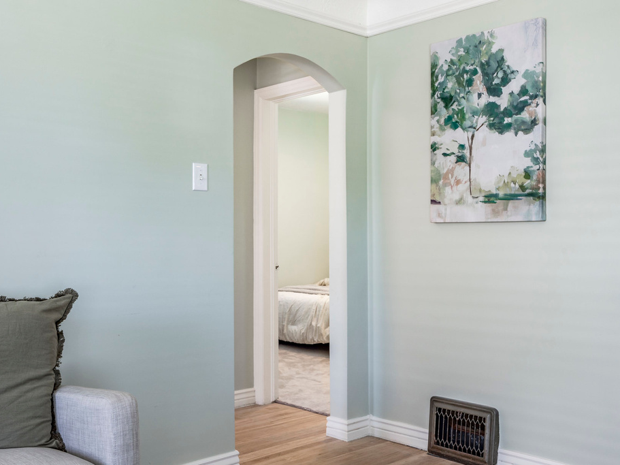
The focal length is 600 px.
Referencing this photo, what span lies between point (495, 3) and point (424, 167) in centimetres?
84

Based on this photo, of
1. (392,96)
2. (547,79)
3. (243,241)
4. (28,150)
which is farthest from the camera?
(243,241)

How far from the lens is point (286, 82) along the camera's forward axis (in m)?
3.82

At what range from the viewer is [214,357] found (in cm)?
266

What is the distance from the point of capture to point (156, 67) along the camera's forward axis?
248 centimetres

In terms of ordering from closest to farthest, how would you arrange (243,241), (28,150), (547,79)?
1. (28,150)
2. (547,79)
3. (243,241)

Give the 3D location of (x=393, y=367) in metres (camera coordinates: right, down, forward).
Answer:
(0.45, 0.73, 3.25)

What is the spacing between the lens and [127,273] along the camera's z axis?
7.86 ft

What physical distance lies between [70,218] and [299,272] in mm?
4988

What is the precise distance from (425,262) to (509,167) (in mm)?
660

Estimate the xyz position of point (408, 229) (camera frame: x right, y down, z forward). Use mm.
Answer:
(525, -15, 3186)

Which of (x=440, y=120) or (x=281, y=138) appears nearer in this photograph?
(x=440, y=120)

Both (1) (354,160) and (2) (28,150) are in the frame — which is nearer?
(2) (28,150)

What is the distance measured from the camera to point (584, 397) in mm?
2570

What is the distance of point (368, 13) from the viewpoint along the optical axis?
3340mm

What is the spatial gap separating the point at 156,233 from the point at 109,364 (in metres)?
0.55

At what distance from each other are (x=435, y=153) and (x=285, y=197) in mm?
4075

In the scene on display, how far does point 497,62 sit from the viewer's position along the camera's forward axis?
2799mm

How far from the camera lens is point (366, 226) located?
3.34 meters

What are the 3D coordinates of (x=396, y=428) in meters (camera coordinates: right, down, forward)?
(0.46, 1.05, 3.20)

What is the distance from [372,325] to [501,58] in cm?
153

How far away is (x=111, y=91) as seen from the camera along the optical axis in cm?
235
